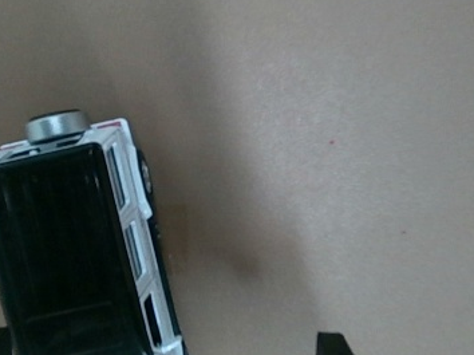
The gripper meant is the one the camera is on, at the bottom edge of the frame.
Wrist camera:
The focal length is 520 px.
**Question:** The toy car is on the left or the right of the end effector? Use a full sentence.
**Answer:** Aligning the TCP with the toy car requires a shift to the left.

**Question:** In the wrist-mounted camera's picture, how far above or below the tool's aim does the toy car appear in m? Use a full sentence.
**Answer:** Aligning the fingers with the toy car, as seen in the wrist camera, takes a vertical move of 0.050 m up.

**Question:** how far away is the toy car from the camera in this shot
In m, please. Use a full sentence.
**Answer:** The range from the camera to the toy car is 0.150 m.

